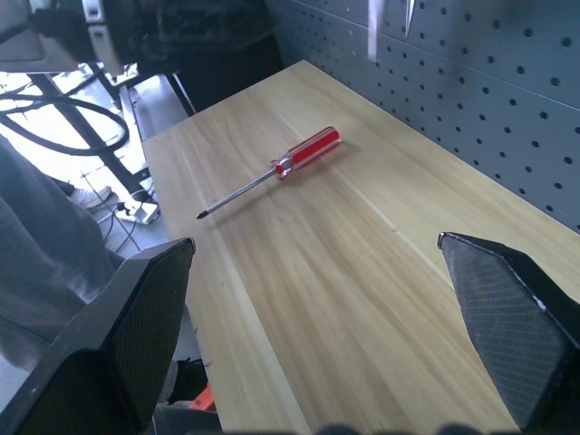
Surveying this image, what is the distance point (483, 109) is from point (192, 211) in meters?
0.304

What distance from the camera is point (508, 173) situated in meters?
0.291

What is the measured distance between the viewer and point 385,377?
237 millimetres

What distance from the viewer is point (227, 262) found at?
1.131ft

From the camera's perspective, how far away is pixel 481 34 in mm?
247

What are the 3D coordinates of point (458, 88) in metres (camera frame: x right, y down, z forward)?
(0.145, -0.107, 0.296)

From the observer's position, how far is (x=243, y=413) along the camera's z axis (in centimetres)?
25.0

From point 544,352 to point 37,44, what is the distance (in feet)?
0.948

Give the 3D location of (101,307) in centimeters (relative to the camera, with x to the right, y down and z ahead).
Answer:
(-3.4, 1.7, 6.6)

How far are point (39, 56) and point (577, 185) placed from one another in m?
0.365

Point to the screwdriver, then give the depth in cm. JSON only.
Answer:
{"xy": [303, 152], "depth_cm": 39.3}

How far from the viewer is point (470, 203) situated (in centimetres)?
30.4

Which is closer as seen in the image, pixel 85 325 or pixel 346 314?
pixel 85 325

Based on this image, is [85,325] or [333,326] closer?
[85,325]

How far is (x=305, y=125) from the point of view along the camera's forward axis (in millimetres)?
456

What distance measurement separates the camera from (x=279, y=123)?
478 millimetres

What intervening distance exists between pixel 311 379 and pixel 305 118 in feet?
1.067

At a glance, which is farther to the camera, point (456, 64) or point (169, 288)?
point (456, 64)
